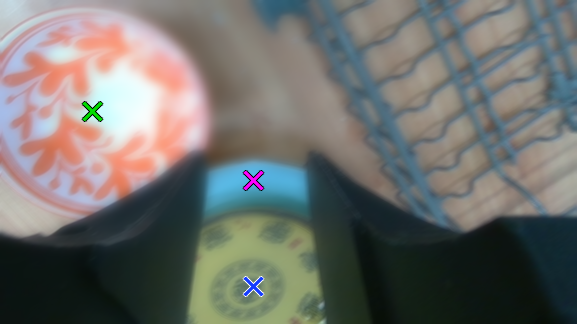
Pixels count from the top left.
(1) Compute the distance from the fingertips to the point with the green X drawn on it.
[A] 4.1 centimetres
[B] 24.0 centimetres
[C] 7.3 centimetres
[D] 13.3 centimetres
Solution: D
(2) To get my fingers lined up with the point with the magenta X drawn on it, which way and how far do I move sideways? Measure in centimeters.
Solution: left 0.2 centimetres
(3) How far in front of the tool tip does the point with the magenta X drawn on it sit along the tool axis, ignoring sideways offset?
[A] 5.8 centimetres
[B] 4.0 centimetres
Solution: B
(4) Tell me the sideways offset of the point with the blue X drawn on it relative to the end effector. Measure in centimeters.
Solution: left 0.2 centimetres
